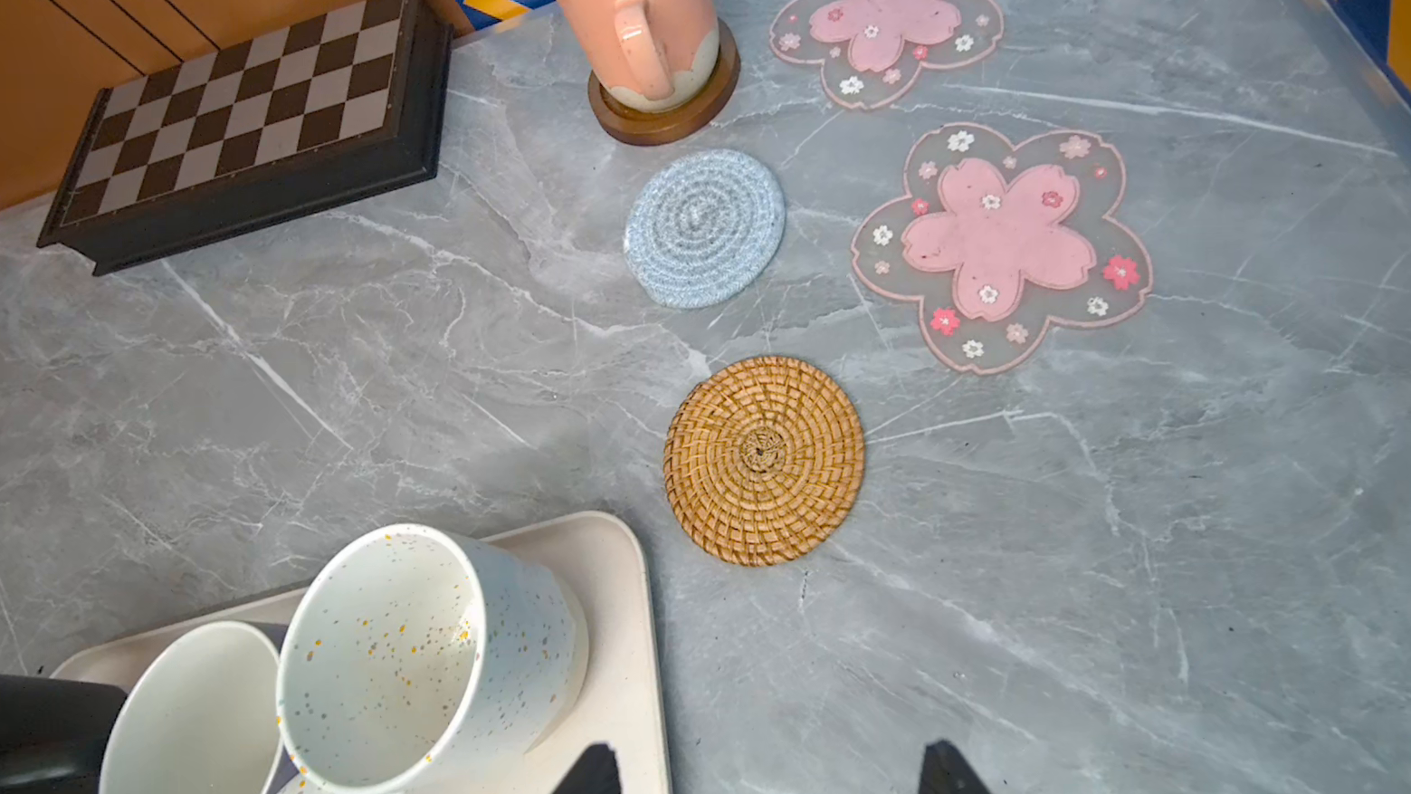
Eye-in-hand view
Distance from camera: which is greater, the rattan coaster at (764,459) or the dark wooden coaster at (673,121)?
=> the dark wooden coaster
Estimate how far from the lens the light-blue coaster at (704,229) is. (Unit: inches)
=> 14.9in
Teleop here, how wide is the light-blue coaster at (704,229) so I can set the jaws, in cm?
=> 10.5cm
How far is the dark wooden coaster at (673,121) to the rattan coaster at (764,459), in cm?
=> 23.4cm
